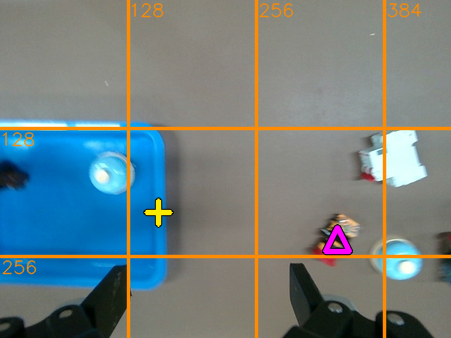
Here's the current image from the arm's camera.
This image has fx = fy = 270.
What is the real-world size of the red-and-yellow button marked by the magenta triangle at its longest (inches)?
3.0 in
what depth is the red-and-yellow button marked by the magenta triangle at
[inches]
16.0 in
